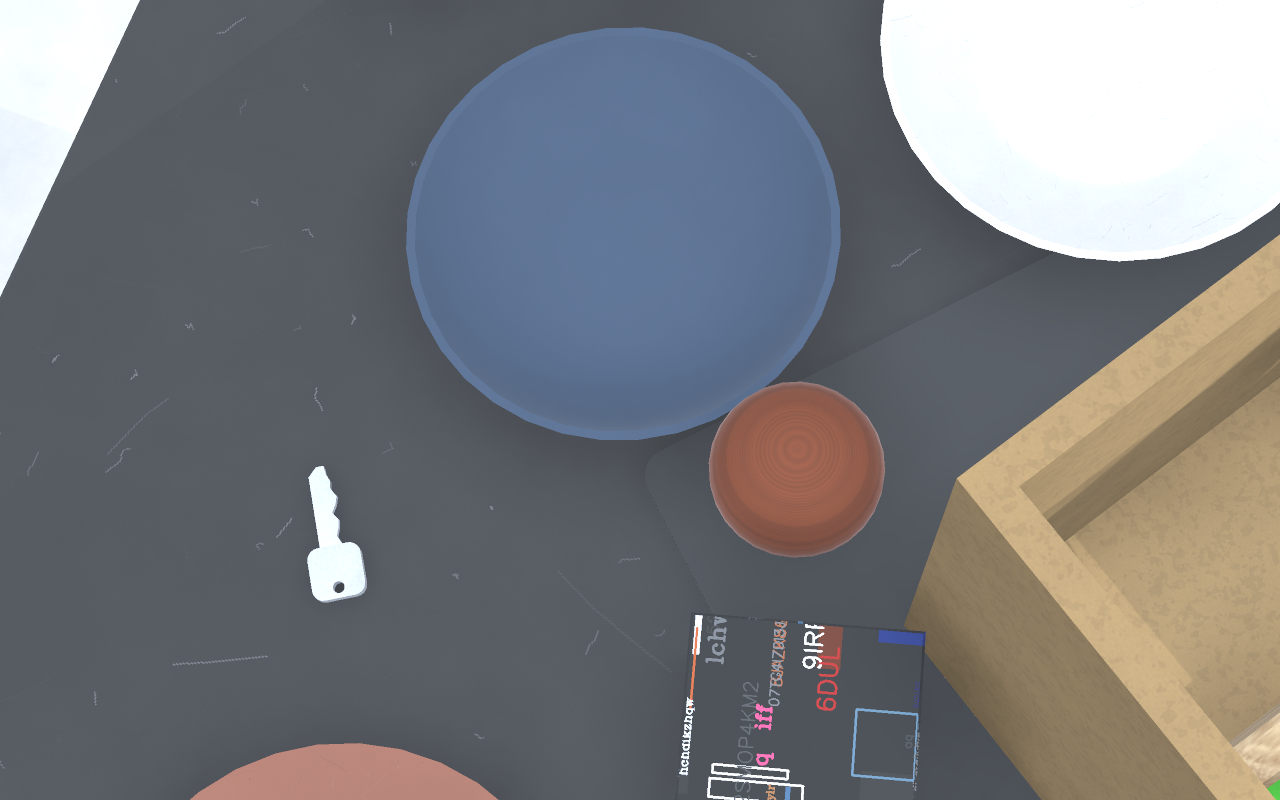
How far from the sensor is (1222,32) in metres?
0.778

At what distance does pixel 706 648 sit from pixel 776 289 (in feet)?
0.498

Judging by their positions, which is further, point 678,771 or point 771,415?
point 771,415

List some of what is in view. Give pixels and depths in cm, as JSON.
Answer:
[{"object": "ball", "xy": [796, 469], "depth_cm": 69.4}]

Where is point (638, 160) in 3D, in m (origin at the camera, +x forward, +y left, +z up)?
(0.780, 0.001, 0.084)

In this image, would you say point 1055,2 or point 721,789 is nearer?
point 721,789

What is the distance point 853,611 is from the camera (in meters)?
0.738

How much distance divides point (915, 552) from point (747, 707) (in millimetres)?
115

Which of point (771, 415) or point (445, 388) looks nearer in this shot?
point (771, 415)

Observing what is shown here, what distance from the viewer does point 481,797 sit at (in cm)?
71.0

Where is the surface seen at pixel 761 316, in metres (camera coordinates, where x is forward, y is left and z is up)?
(0.756, -0.041, 0.028)

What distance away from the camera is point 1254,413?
0.744 meters

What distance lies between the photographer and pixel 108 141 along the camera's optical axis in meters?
0.798

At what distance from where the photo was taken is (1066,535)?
28.39 inches

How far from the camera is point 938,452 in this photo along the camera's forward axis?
0.750 metres

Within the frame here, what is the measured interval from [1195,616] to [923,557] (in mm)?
90

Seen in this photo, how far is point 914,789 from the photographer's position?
0.643m

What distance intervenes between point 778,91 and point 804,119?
0.013 metres
